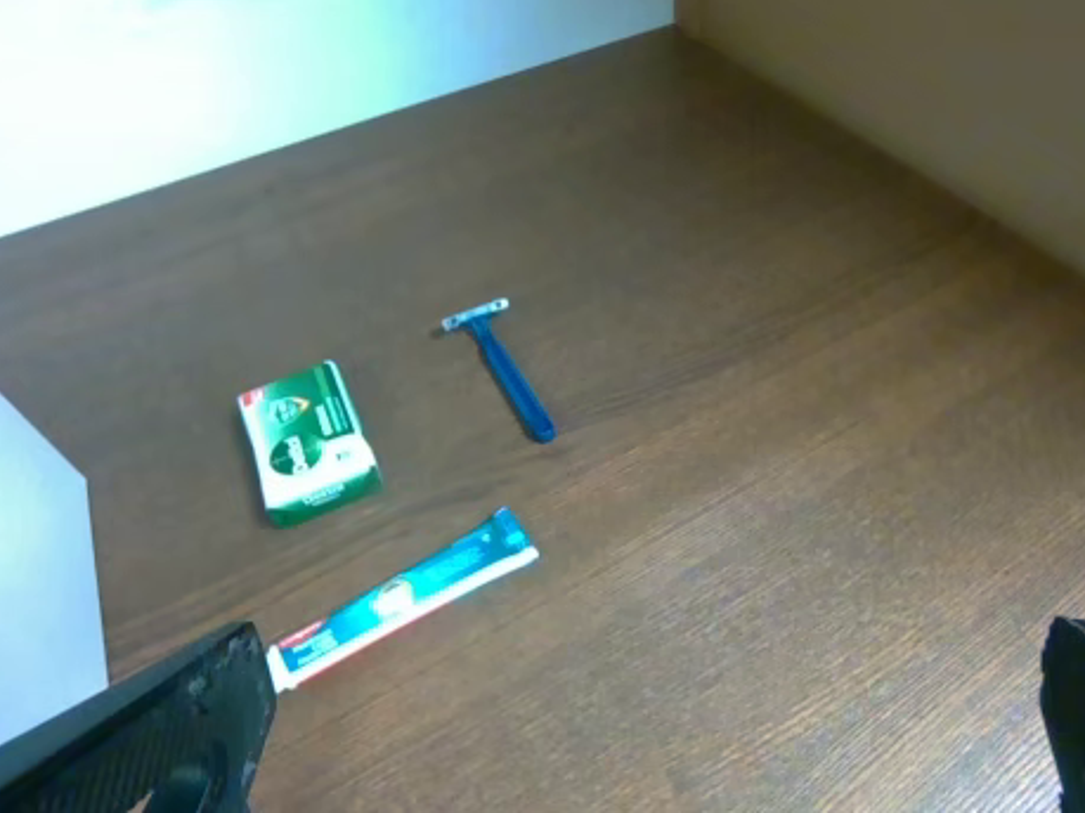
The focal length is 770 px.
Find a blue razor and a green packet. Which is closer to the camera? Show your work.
Blue razor: at (471, 317), depth: about 50.0 cm
Green packet: at (315, 459), depth: about 40.2 cm
Depths: 40.2 < 50.0
Answer: green packet
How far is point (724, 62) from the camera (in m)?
0.75
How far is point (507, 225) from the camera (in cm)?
58.0
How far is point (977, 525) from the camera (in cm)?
39.9
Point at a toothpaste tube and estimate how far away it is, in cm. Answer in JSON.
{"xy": [492, 551], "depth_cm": 38.4}
